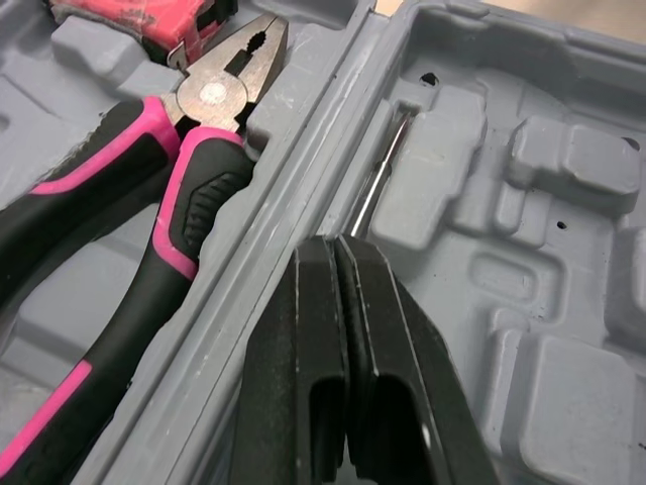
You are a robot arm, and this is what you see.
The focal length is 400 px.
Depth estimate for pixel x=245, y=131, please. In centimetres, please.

12.5 centimetres

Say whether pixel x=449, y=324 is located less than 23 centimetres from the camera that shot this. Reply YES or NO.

YES

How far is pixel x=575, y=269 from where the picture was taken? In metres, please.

0.107 metres

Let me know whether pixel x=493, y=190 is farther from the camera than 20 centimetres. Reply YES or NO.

NO

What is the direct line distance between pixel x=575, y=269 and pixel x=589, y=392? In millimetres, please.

35 millimetres

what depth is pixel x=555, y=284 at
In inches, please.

4.1 inches

